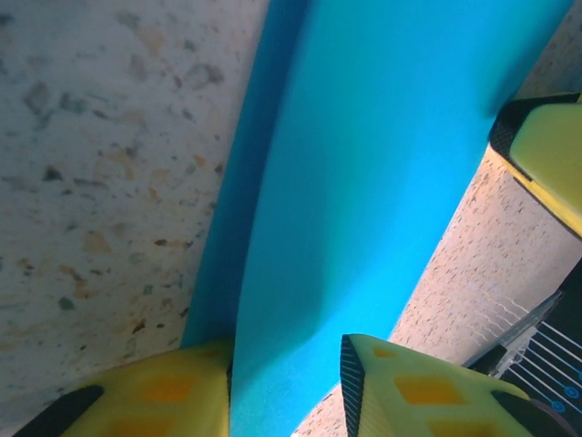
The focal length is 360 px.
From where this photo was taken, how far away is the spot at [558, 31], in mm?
About 109 millimetres.
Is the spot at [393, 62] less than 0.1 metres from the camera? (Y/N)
Y.
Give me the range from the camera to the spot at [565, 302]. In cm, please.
About 54.3 centimetres.
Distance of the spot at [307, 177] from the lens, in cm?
About 7.4 centimetres.
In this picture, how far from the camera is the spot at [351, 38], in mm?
About 63 millimetres.
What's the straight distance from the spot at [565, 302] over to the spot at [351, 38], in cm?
About 65.2 centimetres.
